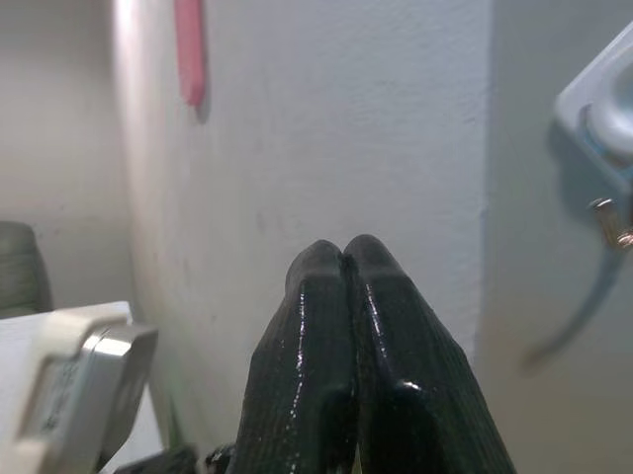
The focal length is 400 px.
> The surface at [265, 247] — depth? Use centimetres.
37.7 centimetres
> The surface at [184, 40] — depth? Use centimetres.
47.5 centimetres
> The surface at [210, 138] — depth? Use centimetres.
50.2 centimetres
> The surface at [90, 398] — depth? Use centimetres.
11.6 centimetres
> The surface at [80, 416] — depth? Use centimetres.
11.6 centimetres
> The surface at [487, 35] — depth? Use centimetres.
15.1 centimetres
